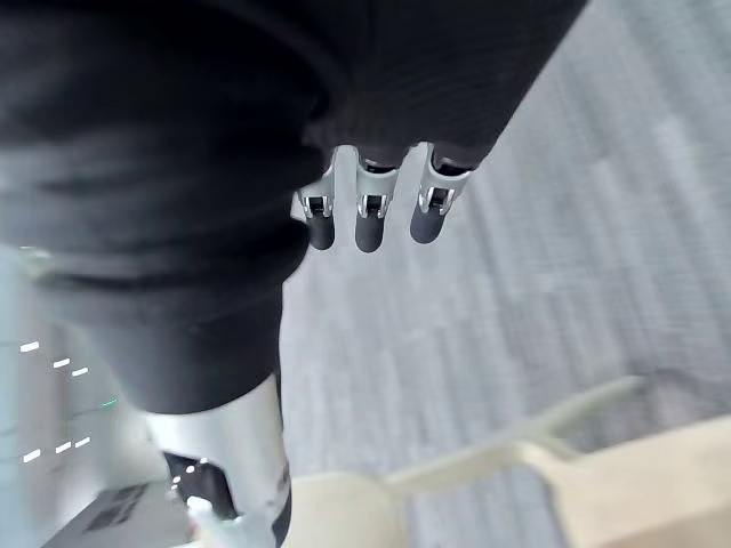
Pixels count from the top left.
the spot at pixel (326, 154) vs the spot at pixel (472, 234) farther: The spot at pixel (472, 234)
measured depth of the spot at pixel (709, 246): 50.6 cm
depth reading for the spot at pixel (275, 365): 7.0 cm
depth of the spot at pixel (480, 79): 6.4 cm
the spot at pixel (226, 203) distance from lens: 5.0 cm
range the spot at pixel (275, 365) to the spot at pixel (262, 459): 1.9 cm
